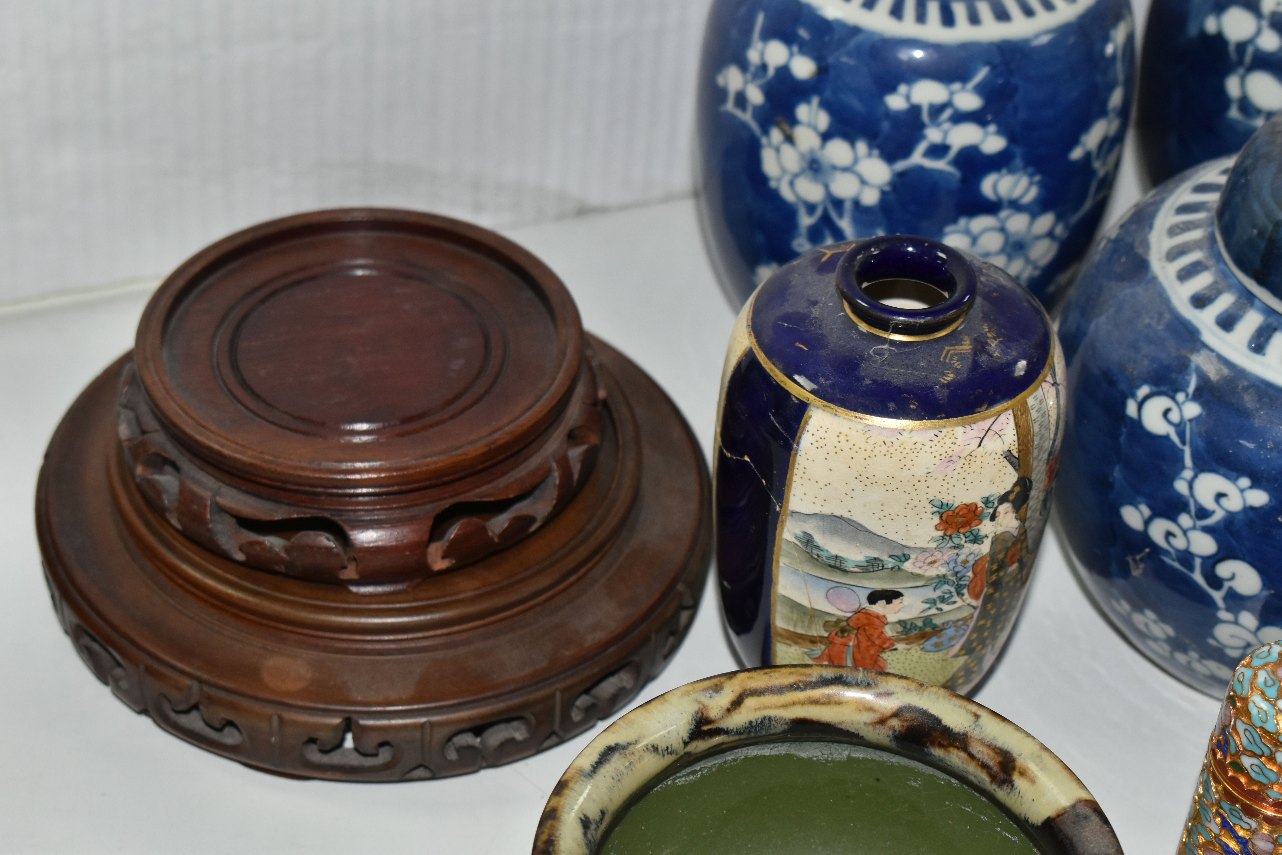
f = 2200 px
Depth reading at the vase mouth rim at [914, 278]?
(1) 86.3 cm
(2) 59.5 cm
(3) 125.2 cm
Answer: 2
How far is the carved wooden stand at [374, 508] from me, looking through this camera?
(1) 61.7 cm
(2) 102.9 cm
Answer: 1
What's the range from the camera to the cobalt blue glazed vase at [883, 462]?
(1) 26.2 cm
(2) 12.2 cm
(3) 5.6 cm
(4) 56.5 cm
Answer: 4
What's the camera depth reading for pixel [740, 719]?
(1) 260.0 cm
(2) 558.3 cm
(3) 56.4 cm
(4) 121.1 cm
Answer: 3
